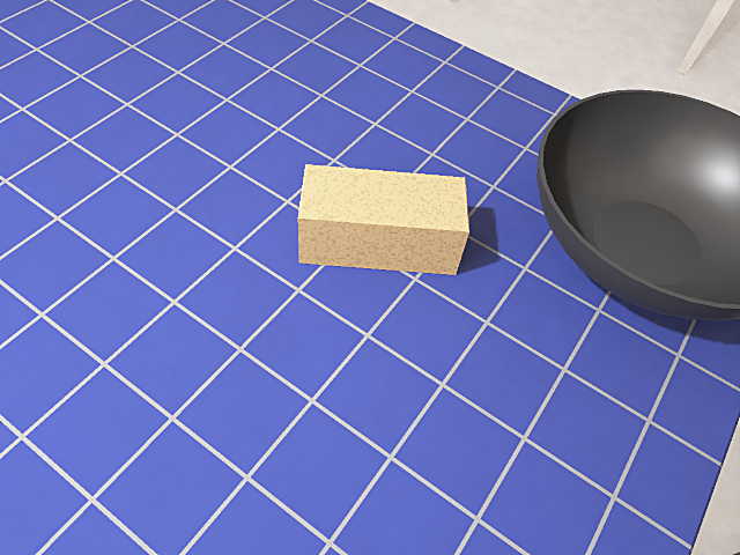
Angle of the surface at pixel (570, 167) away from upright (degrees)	45
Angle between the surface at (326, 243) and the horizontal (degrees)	90
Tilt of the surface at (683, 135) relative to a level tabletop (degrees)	60
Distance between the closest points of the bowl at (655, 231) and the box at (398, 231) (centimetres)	4.8
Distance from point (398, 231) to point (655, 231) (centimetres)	20.7
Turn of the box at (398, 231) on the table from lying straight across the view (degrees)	2
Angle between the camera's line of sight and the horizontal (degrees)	54
